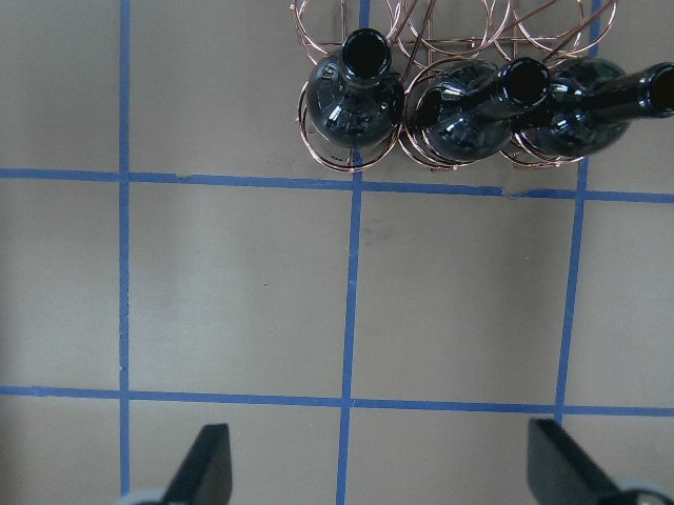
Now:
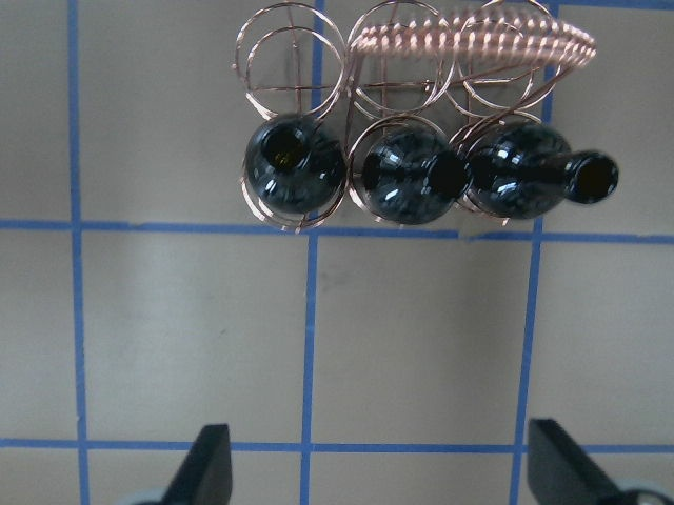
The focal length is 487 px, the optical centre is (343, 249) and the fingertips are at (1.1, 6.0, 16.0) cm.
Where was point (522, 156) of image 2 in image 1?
[583, 88]
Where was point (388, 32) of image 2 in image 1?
out of view
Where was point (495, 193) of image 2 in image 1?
[554, 128]
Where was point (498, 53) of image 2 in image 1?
out of view
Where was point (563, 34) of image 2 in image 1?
out of view
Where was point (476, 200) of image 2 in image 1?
[530, 143]
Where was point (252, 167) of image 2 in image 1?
[315, 99]
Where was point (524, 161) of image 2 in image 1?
[586, 92]
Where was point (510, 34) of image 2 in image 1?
out of view
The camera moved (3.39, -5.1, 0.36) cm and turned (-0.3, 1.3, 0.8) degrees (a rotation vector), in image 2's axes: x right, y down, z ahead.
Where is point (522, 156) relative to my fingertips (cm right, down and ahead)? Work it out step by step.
Same point in image 1: (583, 88)
Lens distortion: small
With the camera's turn undone = (583, 88) rotated by (0.3, -1.3, -0.8) degrees = (568, 84)
Shift in y = 84 − 156 = -72 px
Pixels from centre = 84 − 249 = -165 px
Depth = (focal length × move down − pixels from centre × move ahead) / shift = (487 × (-5.1) − (-165) × 0.36) / (-72) = (-2483.7 − (-59.4)) / (-72) = -2424.3 / (-72) = 33.7 cm
Right of the camera = (x − centre x) × depth / focal length = (522 − 343) × 33.7 / 487 = 12.4 cm
Down from the camera = (y − centre y) × depth / focal length = (156 − 249) × 33.7 / 487 = -6.4 cm
Offset = (right, down, depth) − fingertips = (12.4, -6.4, 33.7) − (1.1, 6.0, 16.0) = (11.3, -12.4, 17.7) cm
Between the fingers? no
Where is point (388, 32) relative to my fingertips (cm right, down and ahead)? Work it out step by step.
Same point in image 1: out of view, so can't triangulate
Estimated depth ≈ 18.3 cm
Right of the camera = (x − centre x) × depth / focal length = (388 − 343) × 18.3 / 487 = 1.7 cm
Down from the camera = (y − centre y) × depth / focal length = (32 − 249) × 18.3 / 487 = -8.2 cm
Offset = (right, down, depth) − fingertips = (1.7, -8.2, 18.3) − (1.1, 6.0, 16.0) = (0.6, -14.2, 2.3) cm
Between the fingers? no
